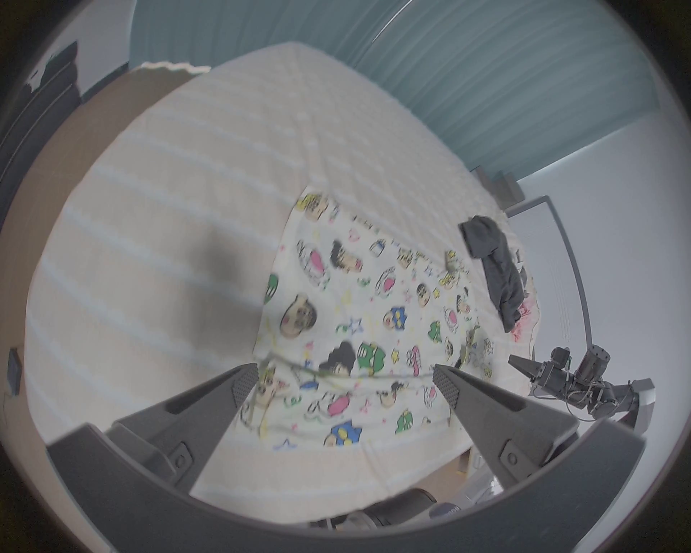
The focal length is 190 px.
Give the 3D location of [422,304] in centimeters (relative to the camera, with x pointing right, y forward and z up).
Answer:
(15.5, 35.3, -5.5)

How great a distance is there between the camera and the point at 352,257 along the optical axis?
0.960 ft

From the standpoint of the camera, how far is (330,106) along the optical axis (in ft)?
1.284

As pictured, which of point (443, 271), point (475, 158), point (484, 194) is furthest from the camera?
point (475, 158)

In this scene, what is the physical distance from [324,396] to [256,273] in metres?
0.167

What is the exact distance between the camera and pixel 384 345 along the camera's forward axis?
0.278 metres

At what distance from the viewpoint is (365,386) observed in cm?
22.0

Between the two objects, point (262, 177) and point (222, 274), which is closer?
point (222, 274)

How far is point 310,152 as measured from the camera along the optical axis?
0.999 feet

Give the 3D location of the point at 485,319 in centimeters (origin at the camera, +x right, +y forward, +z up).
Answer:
(47.1, 52.4, -14.4)

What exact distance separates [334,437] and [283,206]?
1.066ft

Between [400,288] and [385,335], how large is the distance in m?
0.092

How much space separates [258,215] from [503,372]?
3.047ft

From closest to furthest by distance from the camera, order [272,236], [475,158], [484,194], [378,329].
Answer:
[272,236] < [378,329] < [484,194] < [475,158]

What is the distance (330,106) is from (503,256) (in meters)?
0.780

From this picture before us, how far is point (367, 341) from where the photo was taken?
261mm

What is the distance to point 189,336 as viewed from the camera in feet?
0.512

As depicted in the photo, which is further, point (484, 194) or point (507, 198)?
point (507, 198)

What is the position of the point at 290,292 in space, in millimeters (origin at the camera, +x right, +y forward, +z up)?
(-66, 224, -20)

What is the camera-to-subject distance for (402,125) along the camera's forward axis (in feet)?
2.006

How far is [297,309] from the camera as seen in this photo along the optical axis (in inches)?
8.68

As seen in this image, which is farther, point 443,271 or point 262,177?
point 443,271

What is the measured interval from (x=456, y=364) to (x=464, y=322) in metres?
0.115
